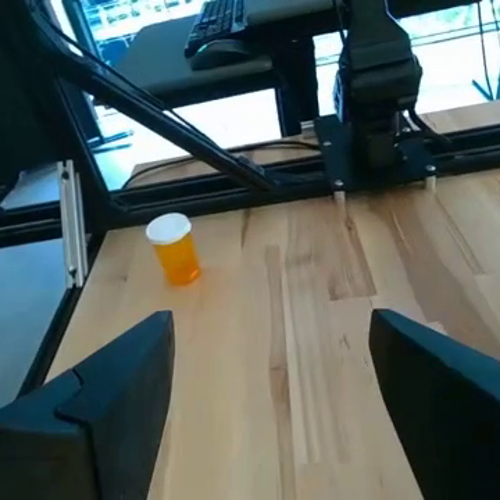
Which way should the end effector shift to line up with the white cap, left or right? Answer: Pretty sure it's left.
